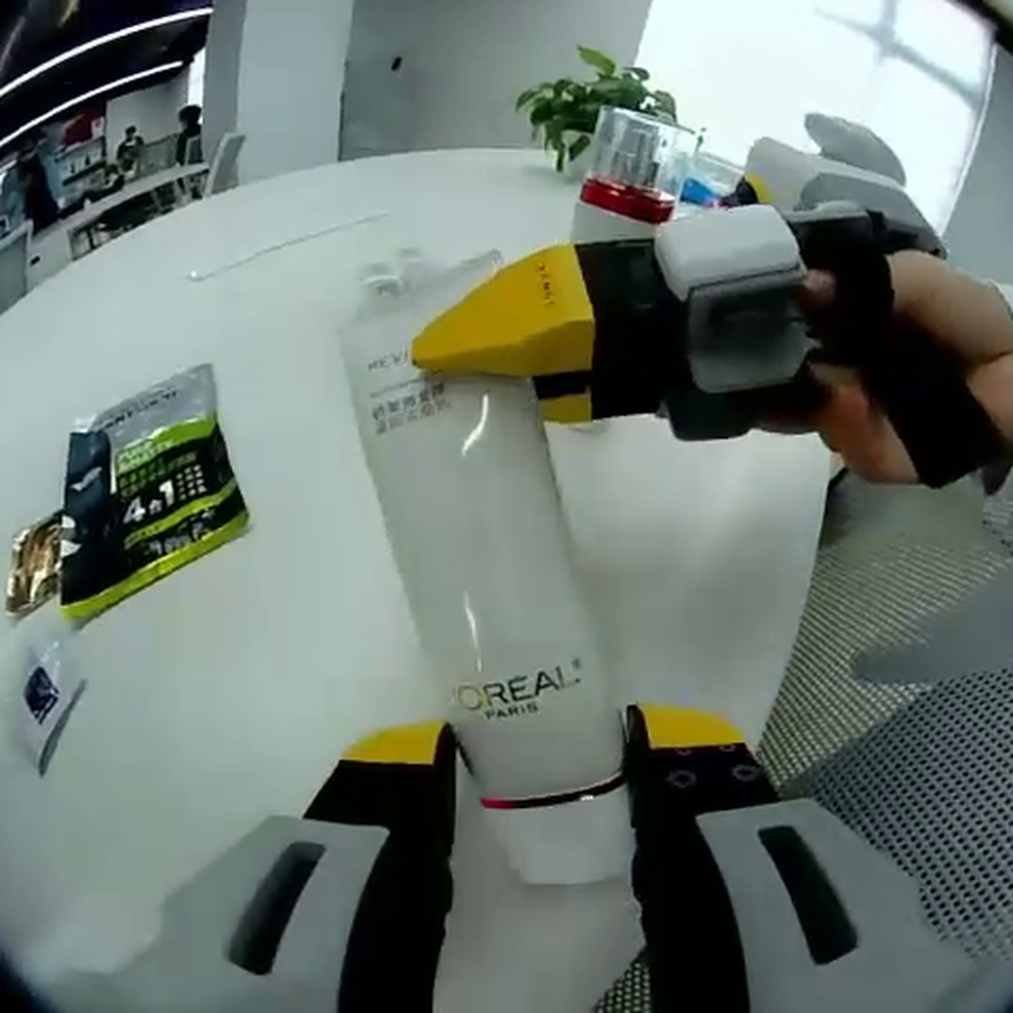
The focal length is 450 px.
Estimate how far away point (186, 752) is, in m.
0.107
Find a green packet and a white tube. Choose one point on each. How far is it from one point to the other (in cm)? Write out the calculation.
Green packet: pixel (153, 490), depth ≈ 16.7 cm
White tube: pixel (456, 452), depth ≈ 10.5 cm
Offset in the image plane ≈ 17.7 cm
Depth offset = 16.7 − 10.5 = 6.2 cm
Total distance = √(offset in the image plane² + depth offset²) = √(17.7² + 6.2²) = 18.8 cm
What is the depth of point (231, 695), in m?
0.127
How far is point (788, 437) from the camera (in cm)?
28.5
